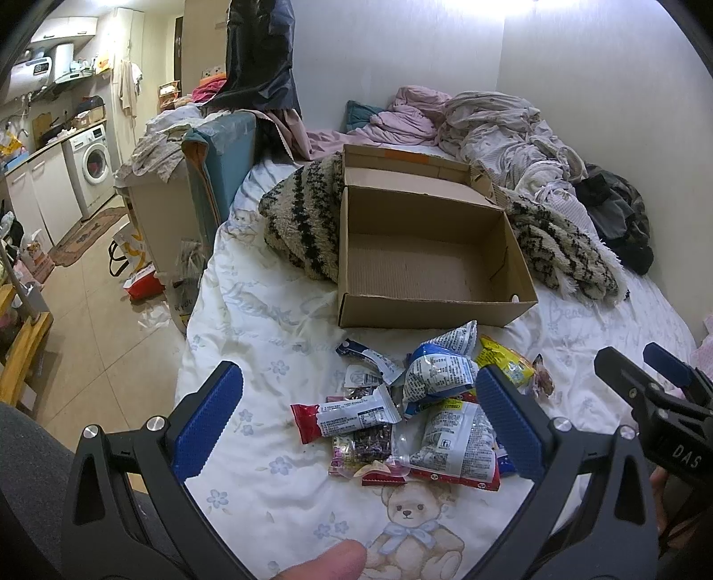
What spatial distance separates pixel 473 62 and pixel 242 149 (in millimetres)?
1690

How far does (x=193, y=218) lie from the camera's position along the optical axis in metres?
0.735

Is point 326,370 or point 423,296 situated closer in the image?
point 326,370

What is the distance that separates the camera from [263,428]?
0.833 ft

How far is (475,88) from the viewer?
1394 mm

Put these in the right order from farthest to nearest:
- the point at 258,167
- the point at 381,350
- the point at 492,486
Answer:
1. the point at 258,167
2. the point at 381,350
3. the point at 492,486

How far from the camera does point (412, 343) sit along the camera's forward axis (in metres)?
0.369

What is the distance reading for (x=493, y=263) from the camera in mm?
451

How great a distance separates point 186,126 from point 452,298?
0.833 metres

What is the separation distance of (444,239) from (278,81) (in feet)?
2.709

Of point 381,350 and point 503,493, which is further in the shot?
point 381,350

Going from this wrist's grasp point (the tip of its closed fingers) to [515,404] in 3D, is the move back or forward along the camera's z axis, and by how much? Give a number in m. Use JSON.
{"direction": "back", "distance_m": 0.054}

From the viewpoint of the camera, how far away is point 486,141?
3.309 ft

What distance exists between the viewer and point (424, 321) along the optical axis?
36.2 cm

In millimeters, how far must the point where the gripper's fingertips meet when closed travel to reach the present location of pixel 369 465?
159

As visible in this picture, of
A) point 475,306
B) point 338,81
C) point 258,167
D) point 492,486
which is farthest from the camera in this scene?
point 338,81

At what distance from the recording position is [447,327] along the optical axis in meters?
0.391

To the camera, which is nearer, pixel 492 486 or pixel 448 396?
pixel 492 486

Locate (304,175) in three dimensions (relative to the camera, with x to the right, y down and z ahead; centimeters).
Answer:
(-10.3, -21.0, 48.7)

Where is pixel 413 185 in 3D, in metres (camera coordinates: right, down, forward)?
(0.093, -0.169, 0.436)

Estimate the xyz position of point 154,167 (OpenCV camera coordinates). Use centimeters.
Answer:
(-60.3, -34.9, 58.9)

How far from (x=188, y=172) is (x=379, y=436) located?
1.944ft

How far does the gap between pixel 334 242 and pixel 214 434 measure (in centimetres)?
37.6

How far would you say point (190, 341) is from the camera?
333 millimetres

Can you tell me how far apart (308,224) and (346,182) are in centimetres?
9.1

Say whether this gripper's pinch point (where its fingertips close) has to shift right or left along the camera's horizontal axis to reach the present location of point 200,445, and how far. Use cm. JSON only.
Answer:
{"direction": "left", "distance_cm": 5.2}

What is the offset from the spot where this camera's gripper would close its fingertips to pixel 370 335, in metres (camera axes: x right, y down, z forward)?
(0.016, 0.033, 0.239)
